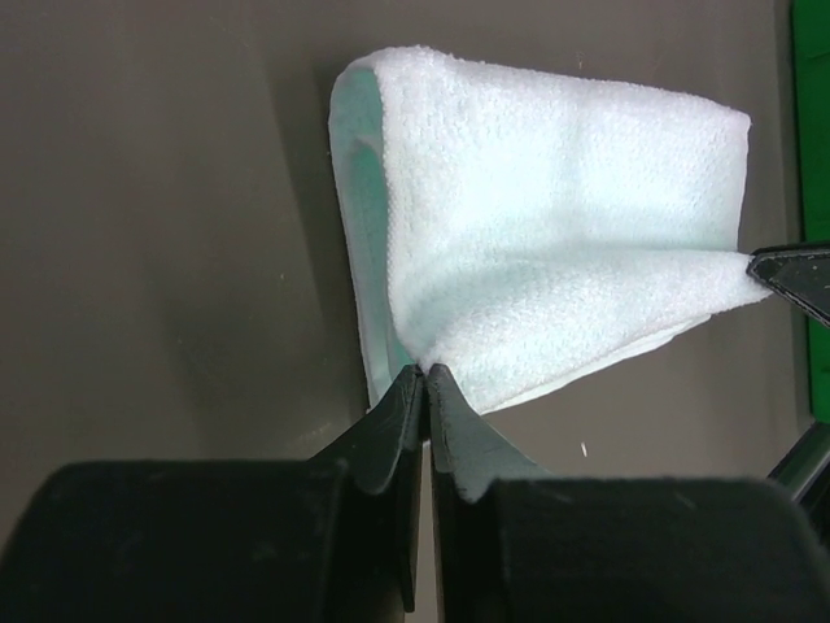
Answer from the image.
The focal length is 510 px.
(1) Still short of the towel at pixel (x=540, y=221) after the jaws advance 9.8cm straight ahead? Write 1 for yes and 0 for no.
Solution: 0
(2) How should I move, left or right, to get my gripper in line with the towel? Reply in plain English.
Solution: For alignment with the towel, the direction of travel is right.
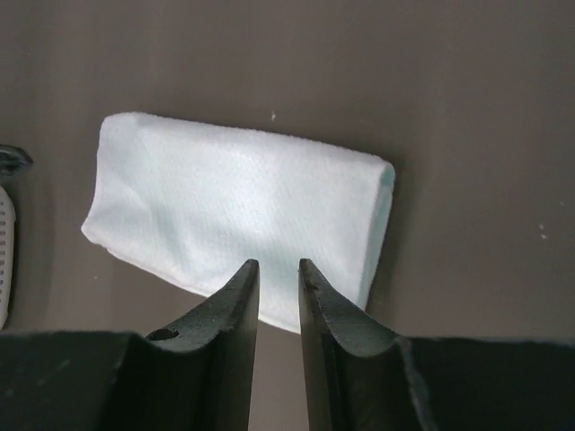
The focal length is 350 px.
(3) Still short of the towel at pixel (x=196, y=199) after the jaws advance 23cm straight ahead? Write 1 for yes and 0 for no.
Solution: 0
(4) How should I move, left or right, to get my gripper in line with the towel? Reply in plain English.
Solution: For alignment with the towel, the direction of travel is left.
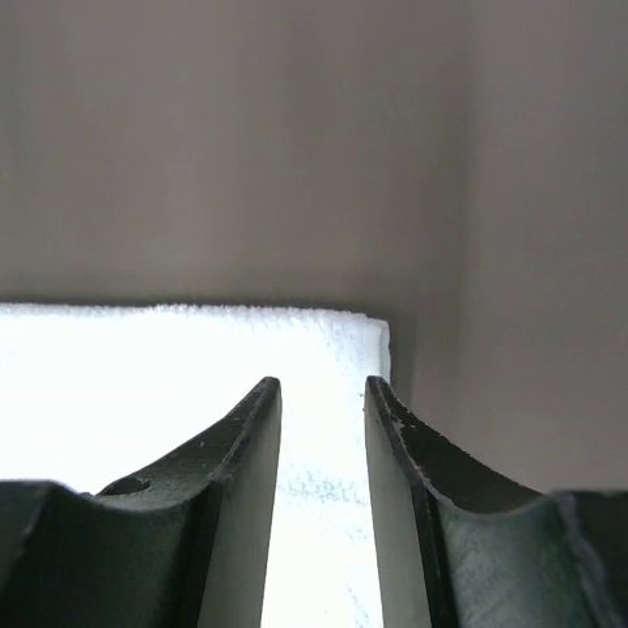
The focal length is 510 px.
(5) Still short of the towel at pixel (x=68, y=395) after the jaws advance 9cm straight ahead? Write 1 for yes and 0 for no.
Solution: 0
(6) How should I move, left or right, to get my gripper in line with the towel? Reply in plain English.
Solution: For alignment with the towel, the direction of travel is left.
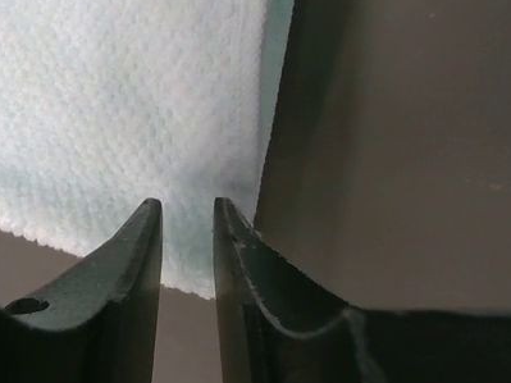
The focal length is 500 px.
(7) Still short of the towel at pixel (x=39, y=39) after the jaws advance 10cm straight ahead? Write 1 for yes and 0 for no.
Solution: 0
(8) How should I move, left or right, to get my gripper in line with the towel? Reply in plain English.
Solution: For alignment with the towel, the direction of travel is left.
